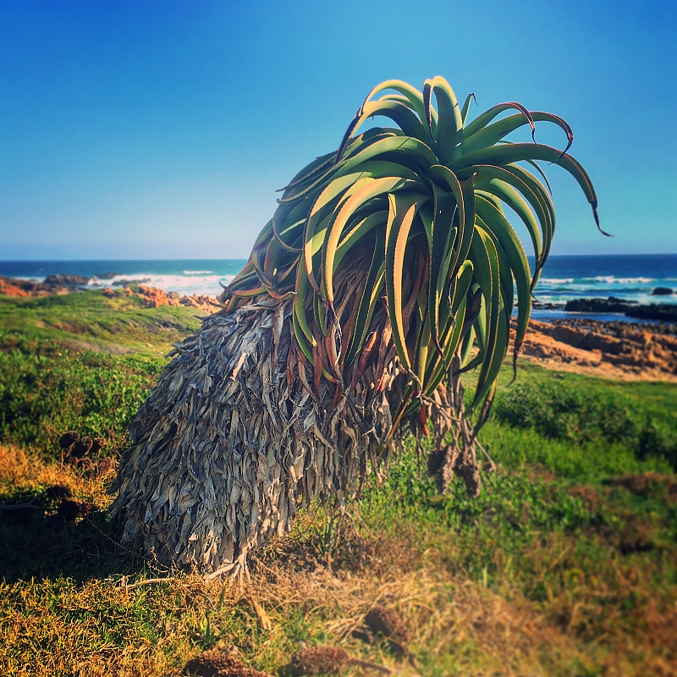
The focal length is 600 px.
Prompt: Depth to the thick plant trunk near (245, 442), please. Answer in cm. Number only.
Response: 196.3

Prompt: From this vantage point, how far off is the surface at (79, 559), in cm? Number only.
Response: 218.5

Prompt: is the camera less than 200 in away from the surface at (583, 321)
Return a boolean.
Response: True

